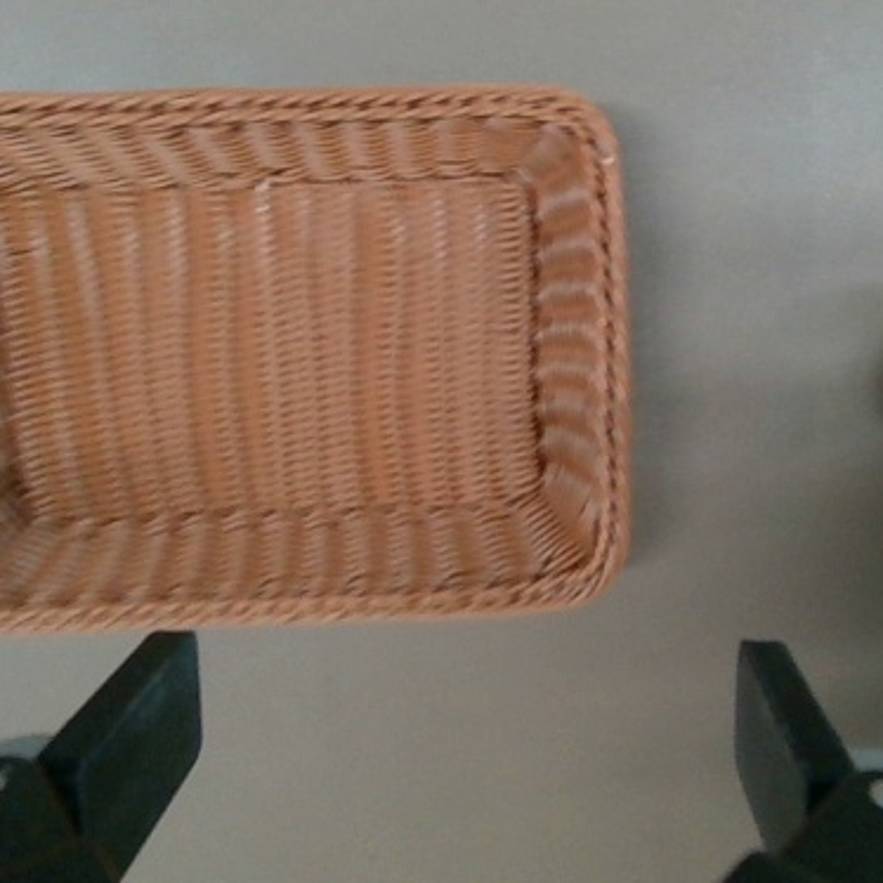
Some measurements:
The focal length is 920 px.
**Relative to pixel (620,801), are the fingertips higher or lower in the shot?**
In the shot, the fingertips appear higher than pixel (620,801).

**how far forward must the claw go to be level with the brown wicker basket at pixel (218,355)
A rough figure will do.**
Moving straight along its axis, the tool tip reaches the level of the brown wicker basket at pixel (218,355) after 0.31 meters.

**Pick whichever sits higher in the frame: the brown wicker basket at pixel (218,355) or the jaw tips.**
In the frame, the brown wicker basket at pixel (218,355) appears higher than the jaw tips.

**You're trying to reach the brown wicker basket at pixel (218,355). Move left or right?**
To grasp the brown wicker basket at pixel (218,355), the jaws have to slide left.

